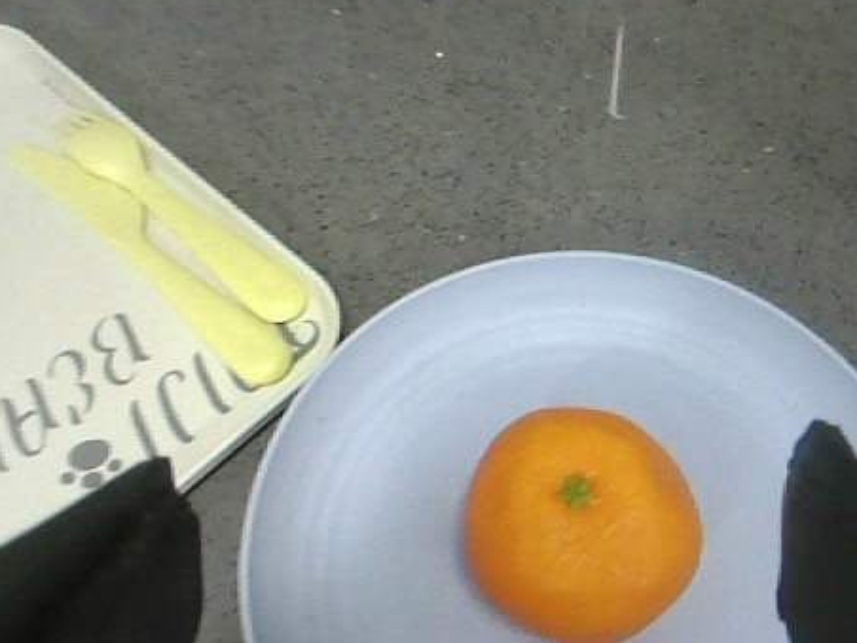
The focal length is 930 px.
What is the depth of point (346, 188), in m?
0.409
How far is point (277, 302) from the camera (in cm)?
36.7
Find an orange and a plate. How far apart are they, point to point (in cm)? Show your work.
Orange: pixel (583, 533), depth ~ 26.5 cm
Plate: pixel (61, 376), depth ~ 35.6 cm
Offset across the image ~ 19.6 cm
Depth offset = 35.6 - 26.5 = 9.1 cm
Total distance = sqrt(offset across the image**2 + depth offset**2) = sqrt(19.6**2 + 9.1**2) = 21.6 cm
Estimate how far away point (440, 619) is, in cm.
30.8
